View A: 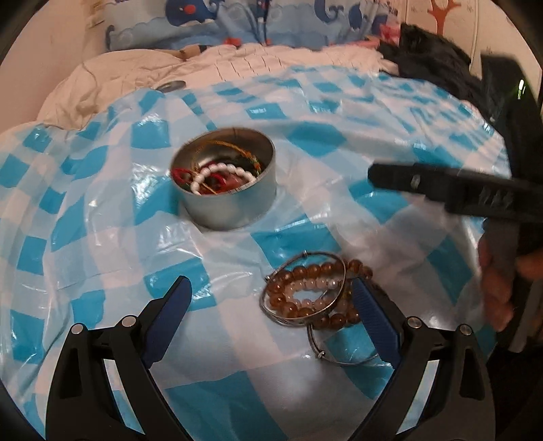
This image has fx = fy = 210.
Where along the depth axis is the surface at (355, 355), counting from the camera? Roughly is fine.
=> 4 in
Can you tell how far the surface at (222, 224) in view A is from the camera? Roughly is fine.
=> 7 in
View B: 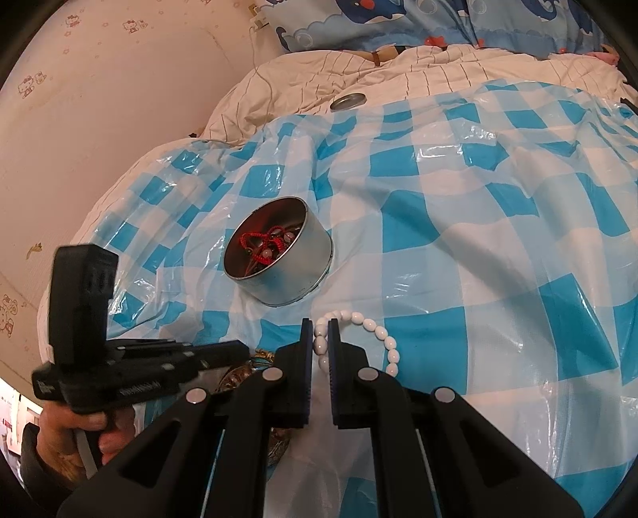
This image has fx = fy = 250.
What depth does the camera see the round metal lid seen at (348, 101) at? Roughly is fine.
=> 21 in
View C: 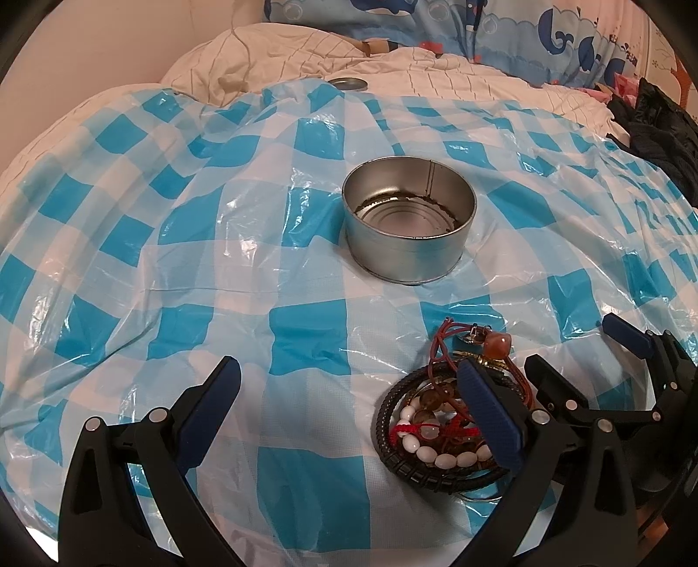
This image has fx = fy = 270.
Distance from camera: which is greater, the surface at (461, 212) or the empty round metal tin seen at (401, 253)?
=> the surface at (461, 212)
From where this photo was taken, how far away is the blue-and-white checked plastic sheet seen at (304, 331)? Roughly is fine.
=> 7 in
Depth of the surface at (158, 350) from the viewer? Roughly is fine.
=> 6 in
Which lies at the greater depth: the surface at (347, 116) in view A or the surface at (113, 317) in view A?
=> the surface at (347, 116) in view A
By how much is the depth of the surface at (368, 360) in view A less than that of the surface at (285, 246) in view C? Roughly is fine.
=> 4 in
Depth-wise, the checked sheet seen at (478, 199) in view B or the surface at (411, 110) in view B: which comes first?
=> the checked sheet seen at (478, 199) in view B
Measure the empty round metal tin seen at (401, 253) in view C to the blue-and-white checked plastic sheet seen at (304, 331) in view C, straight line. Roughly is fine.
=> 3 in
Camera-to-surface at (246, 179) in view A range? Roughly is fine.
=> 8 in
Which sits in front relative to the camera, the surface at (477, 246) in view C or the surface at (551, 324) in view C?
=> the surface at (551, 324) in view C
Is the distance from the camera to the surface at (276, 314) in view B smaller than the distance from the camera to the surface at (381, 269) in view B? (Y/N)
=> N
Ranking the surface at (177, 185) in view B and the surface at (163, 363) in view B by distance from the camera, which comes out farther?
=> the surface at (177, 185) in view B
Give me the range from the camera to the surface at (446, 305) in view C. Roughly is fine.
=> 7 in
